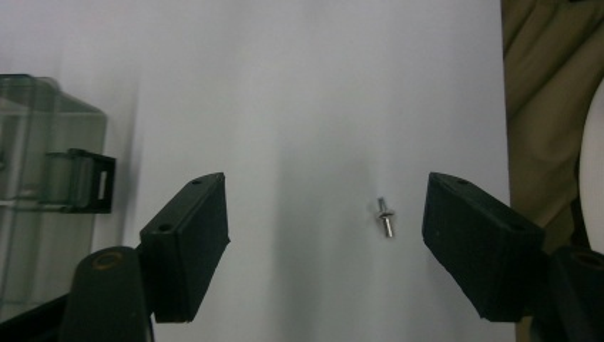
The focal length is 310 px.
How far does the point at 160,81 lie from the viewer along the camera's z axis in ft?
0.520

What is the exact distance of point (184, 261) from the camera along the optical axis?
69 mm

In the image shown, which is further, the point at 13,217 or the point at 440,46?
the point at 440,46

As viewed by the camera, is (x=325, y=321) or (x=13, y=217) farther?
(x=325, y=321)

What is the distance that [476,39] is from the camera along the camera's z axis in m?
0.145

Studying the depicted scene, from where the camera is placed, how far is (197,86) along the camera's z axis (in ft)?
0.513

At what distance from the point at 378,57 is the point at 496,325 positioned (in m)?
0.128

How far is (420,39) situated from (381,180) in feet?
0.234

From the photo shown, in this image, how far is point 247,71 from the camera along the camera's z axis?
0.155 meters

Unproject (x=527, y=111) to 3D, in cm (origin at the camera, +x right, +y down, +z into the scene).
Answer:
(12.9, -3.4, 17.5)

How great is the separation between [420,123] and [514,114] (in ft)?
0.250

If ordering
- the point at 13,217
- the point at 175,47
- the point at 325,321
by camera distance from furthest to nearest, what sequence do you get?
the point at 175,47 → the point at 325,321 → the point at 13,217

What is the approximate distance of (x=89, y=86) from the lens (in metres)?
0.162

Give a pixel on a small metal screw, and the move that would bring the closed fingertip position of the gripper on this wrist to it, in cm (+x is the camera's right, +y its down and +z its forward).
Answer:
(385,217), offset (2.7, 1.3, 2.2)

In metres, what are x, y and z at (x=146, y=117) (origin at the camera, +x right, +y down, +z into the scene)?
(-0.080, -0.027, 0.157)

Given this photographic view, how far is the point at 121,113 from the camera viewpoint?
0.158m

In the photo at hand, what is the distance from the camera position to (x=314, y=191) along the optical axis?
0.144 m

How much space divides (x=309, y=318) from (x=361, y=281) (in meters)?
0.028
